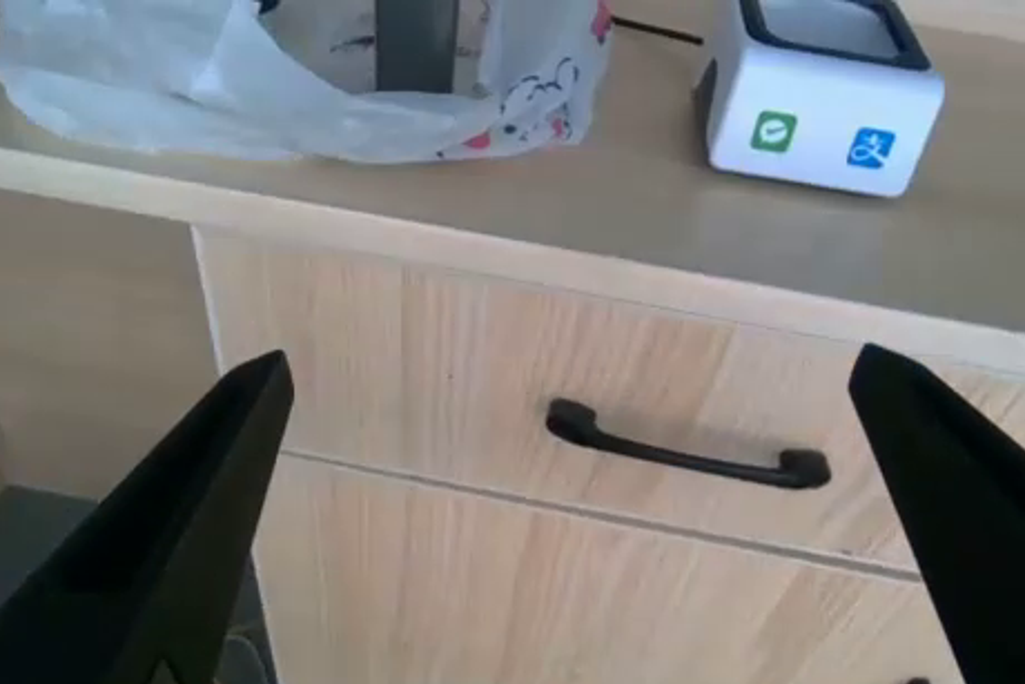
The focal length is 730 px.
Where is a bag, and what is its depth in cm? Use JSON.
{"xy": [92, 52], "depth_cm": 28.8}
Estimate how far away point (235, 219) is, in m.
0.286
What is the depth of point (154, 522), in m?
0.083
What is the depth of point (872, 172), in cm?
33.2
